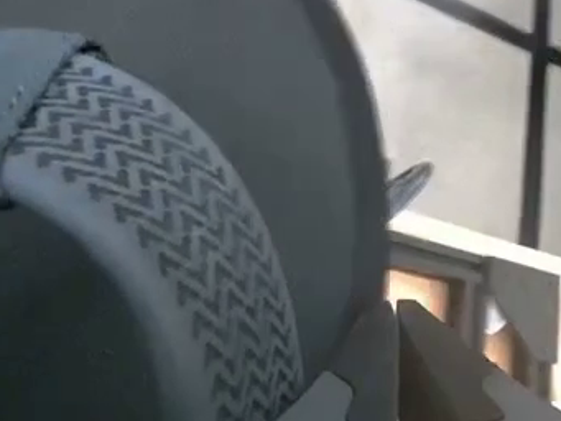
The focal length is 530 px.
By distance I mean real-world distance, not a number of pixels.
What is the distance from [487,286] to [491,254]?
0.026 meters

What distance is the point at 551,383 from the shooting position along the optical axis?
1.097 feet

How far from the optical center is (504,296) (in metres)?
0.333

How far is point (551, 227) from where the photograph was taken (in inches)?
57.10

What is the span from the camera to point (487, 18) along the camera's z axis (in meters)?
1.584

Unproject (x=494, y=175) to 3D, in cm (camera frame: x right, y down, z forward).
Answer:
(59.8, -9.9, 143.6)

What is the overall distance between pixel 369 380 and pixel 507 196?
149.8 centimetres

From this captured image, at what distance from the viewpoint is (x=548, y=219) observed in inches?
57.32

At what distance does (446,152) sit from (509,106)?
0.979ft

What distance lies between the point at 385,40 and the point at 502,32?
0.434 m

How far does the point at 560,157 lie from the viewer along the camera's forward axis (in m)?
1.531

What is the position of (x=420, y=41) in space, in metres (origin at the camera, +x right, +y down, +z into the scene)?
(0.395, -0.473, 1.477)

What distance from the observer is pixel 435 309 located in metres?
0.337

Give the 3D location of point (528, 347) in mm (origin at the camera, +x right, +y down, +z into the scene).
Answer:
(162, 89, 327)

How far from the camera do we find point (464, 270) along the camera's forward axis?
0.336 metres

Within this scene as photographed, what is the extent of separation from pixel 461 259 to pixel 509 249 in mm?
51

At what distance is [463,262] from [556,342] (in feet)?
0.287

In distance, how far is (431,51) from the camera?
1.481 m
